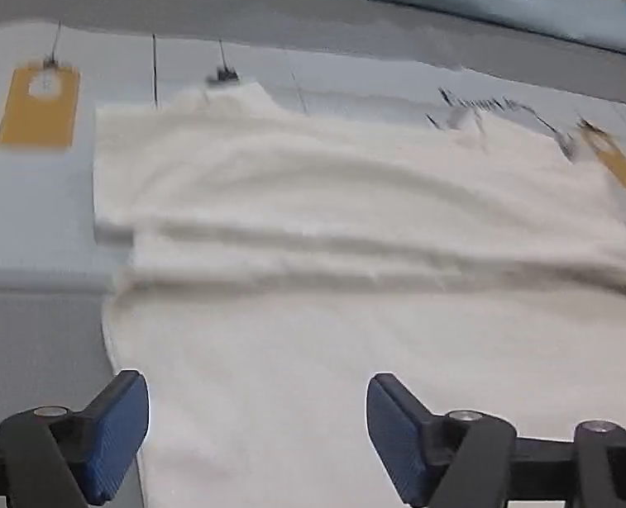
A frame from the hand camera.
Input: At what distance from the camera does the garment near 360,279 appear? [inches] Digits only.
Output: 16.8
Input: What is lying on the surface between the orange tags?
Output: Cloth
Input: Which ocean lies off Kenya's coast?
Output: The Indian Ocean lies off Kenya's coast.
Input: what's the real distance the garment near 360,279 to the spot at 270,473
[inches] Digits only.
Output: 6.2
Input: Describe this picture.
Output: A wrinkled white cloth lies spread on a pale surface, with dark gripper fingers in front and orange tags near the far edge.
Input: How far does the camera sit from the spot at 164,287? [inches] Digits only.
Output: 15.3
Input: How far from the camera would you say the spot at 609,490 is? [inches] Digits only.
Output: 3.0
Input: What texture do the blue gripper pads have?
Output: Ridged
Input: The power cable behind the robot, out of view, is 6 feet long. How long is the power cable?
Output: The power cable is 6 feet long.
